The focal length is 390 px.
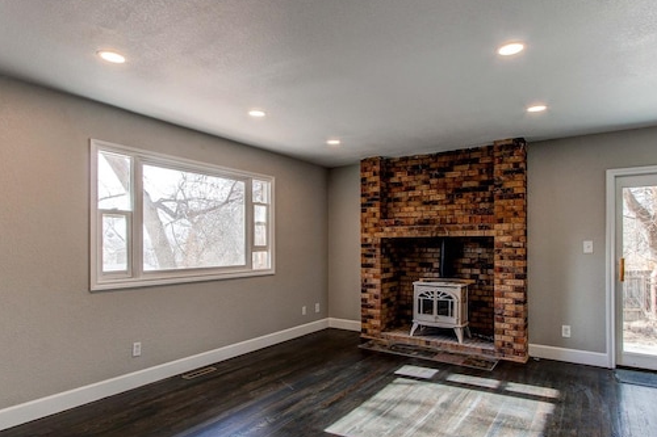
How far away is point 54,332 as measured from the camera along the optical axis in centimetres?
305

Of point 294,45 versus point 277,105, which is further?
point 277,105

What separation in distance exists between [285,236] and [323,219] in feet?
3.01

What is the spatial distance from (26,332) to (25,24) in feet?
6.88

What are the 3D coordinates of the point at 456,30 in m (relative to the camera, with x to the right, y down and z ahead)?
(0.70, -1.02, 2.21)

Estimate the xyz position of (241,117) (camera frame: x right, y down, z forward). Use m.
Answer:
(-0.81, -0.94, 3.76)

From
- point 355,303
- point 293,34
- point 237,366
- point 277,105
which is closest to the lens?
point 293,34

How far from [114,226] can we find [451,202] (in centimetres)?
384

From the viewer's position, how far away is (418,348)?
4800 mm

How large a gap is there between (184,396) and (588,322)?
4.18 metres

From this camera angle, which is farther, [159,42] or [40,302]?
[40,302]

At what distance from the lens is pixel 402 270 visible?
576 centimetres

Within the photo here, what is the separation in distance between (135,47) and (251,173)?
8.19 feet

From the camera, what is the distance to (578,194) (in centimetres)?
432

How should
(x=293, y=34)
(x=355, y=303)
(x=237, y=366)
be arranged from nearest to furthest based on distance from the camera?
(x=293, y=34) → (x=237, y=366) → (x=355, y=303)

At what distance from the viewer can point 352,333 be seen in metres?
5.68

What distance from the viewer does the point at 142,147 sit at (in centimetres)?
375

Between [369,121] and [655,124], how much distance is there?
2.81 m

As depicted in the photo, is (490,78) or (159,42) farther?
(490,78)

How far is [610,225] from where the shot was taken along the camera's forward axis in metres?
4.12

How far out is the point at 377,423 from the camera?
2811 mm

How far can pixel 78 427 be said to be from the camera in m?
2.78

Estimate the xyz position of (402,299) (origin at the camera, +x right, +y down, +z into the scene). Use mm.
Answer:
(1098, 1210, 5754)
